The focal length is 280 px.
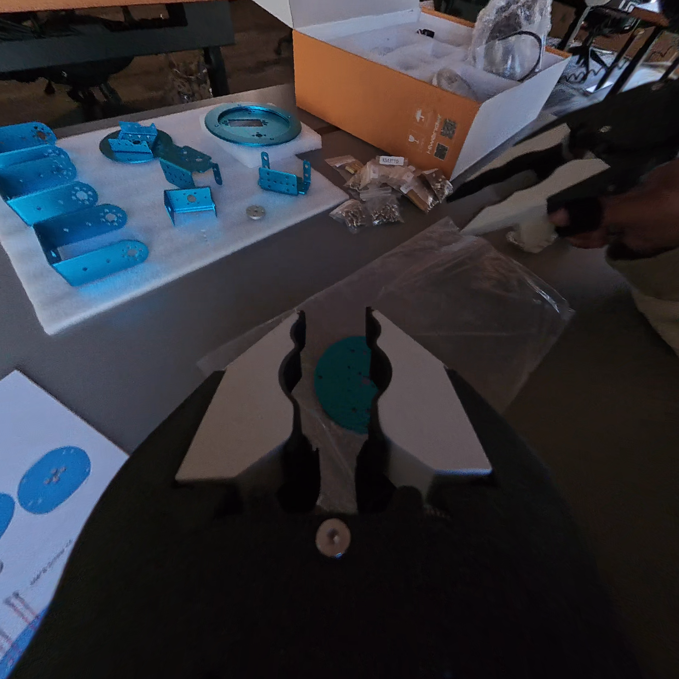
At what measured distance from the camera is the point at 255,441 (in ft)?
0.231

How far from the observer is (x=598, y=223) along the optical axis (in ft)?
0.752

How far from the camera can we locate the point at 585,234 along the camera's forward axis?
260 millimetres

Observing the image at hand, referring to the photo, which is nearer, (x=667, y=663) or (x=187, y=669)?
(x=187, y=669)

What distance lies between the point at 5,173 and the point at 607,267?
2.044 feet

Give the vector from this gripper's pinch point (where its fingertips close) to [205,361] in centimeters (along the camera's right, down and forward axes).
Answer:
(-10.2, 3.2, 6.5)

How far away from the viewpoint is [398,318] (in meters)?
0.256

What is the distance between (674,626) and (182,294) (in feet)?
1.289

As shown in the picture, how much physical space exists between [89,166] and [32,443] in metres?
0.311

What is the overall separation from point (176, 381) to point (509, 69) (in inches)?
23.90

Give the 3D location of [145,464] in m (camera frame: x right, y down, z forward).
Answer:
(-0.045, 0.029, 0.065)

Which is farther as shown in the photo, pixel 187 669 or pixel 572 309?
pixel 572 309

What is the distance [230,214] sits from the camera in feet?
0.990

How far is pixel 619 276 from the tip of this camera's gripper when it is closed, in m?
0.352

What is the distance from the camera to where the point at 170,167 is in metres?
0.300

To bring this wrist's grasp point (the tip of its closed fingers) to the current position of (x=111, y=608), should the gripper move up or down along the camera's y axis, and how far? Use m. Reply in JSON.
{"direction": "down", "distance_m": 0.054}

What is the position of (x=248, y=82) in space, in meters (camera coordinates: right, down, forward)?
(-0.696, -1.955, 2.168)

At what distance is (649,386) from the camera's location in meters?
0.243

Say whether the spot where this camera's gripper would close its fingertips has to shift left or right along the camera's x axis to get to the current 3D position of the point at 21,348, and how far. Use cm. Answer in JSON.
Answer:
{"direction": "left", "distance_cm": 23.3}

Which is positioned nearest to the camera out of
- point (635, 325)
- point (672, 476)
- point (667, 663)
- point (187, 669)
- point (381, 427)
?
point (187, 669)

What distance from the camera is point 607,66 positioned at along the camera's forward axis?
306.2 centimetres

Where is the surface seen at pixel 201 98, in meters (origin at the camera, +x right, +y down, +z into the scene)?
(-0.684, -1.196, 1.411)

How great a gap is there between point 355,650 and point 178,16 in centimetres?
135.2

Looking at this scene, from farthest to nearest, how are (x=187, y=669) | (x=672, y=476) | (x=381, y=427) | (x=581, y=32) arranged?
(x=581, y=32) > (x=672, y=476) > (x=381, y=427) > (x=187, y=669)

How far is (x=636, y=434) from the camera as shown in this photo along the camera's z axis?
8.62 inches

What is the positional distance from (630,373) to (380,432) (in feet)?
0.978
